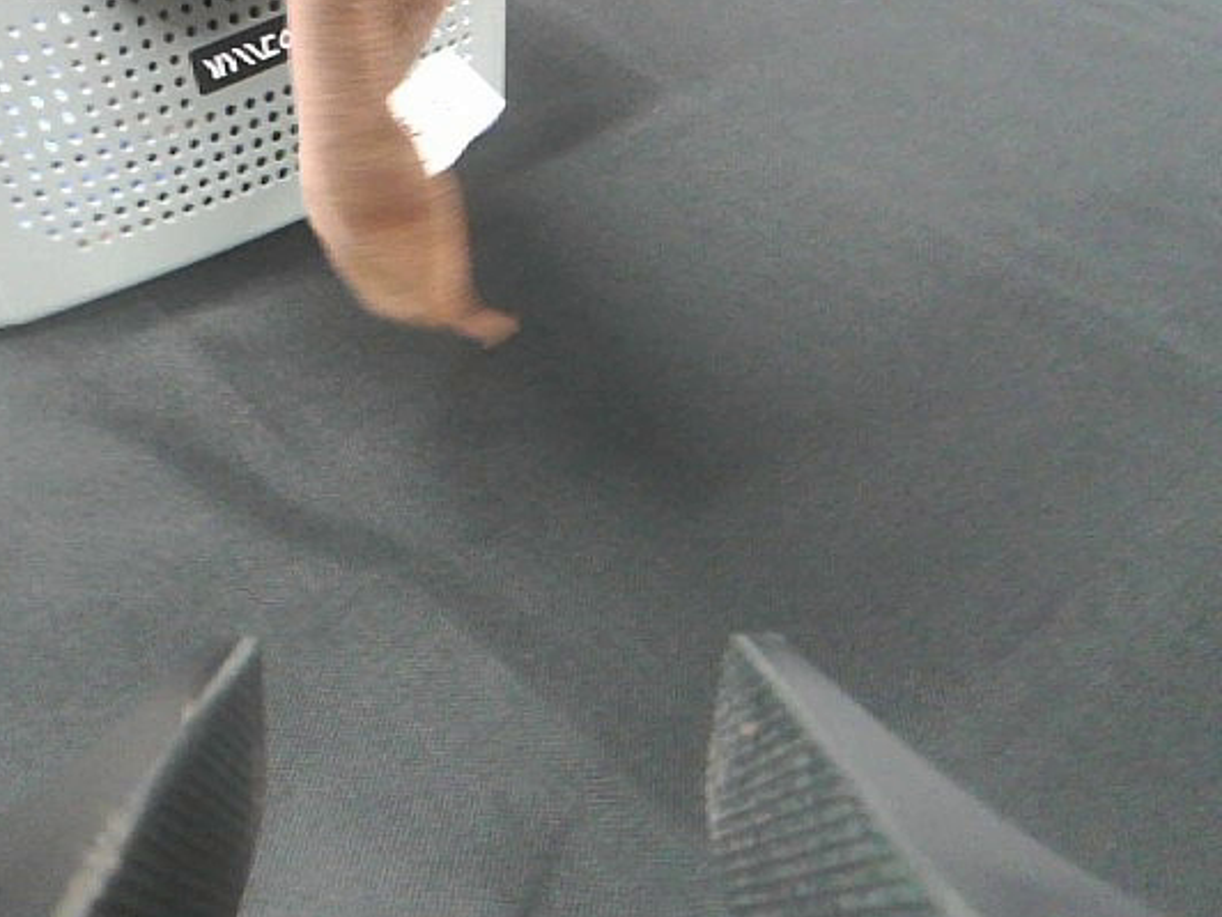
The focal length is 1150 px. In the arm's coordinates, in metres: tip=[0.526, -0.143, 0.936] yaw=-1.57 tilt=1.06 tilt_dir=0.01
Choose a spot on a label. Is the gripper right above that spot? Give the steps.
Label: at (260, 49)
Spot straight below the gripper: below the picture
Error right in the picture ≈ -0.081 m
Error up in the picture ≈ 0.338 m
Picture right, in the arm's axes = (cos(yaw), sin(yaw)) = (cos(-1.57), sin(-1.57)) = (0.001, -1.000)
Picture up, in the arm's axes = (-sin(yaw), cos(yaw)) = (1.000, 0.001)
Move = error right * picture right + error up * picture up = -0.081 * (0.001, -1.000) + 0.338 * (1.000, 0.001) = (0.338, 0.081) m
New position = tip + move = (0.526, -0.143) + (0.338, 0.081) = (0.864, -0.062) m
Length of the move = sqrt(0.338^2 + 0.081^2) = 0.348 m
Lined up (within 0.02 m)? 0.348 >= 0.02, so no
